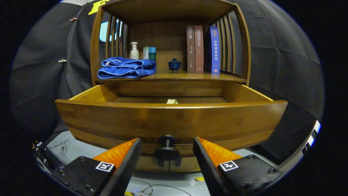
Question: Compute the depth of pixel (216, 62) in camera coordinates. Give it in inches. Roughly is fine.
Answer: about 18 in

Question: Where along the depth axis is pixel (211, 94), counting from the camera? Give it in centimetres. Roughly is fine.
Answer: about 43 cm

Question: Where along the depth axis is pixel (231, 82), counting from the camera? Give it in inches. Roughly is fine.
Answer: about 14 in

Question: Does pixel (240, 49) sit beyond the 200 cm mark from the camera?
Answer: no

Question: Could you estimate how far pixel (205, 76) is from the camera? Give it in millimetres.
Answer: about 336 mm

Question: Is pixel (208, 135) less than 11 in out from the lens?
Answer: yes

